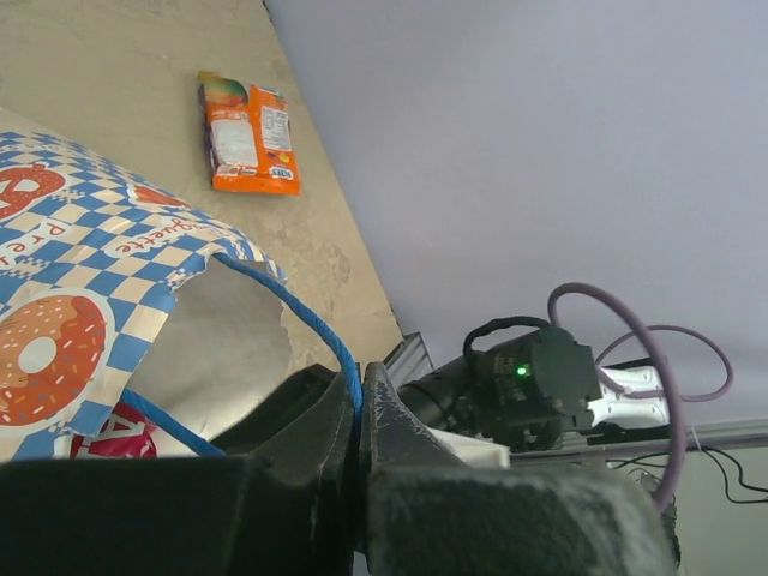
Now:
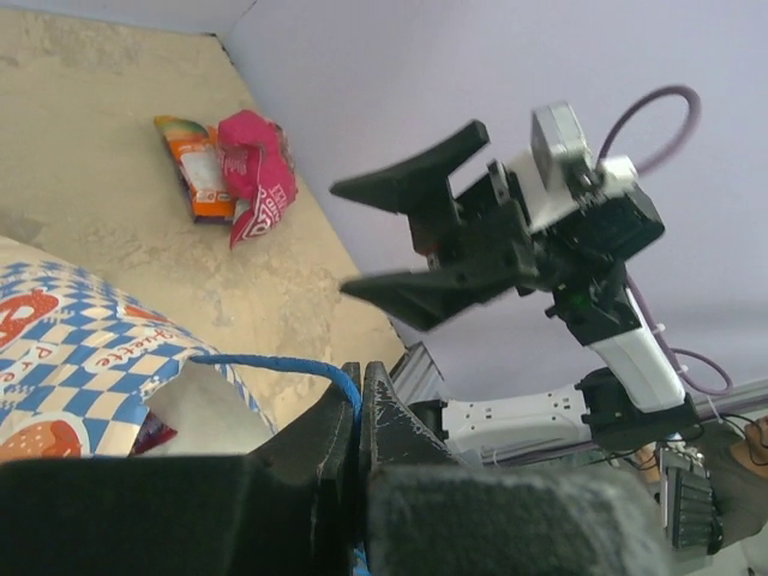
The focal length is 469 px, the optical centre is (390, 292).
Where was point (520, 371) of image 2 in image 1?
hidden
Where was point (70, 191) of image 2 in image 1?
[94, 129]
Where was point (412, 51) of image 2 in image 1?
[458, 38]
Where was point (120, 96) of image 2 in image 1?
[156, 37]
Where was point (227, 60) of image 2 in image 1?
[266, 16]
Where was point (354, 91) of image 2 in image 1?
[392, 70]
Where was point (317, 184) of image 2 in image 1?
[339, 158]
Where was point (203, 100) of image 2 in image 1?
[238, 54]
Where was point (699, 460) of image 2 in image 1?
hidden
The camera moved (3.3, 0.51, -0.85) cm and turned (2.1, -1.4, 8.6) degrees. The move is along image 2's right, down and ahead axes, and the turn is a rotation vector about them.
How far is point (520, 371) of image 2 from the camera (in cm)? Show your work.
Match in image 1: hidden, so can't triangulate
Depth ≈ 94.5 cm
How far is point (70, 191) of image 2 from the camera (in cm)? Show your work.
Match in image 1: (94, 129)
Lens distortion: small
Corrected for the turn = (94, 129) rotated by (-2.1, 1.4, -8.6) degrees = (94, 194)
Shift in x = 94 - 70 = 24 px
Pixels from centre = 94 - 390 = -296 px
Depth = (focal length · move right - pixels from centre · move ahead) / shift = (469 · 3.3 - (-296) · (-0.85)) / 24 = (1547.7 - 251.6) / 24 = 1296.1 / 24 = 54.0 cm
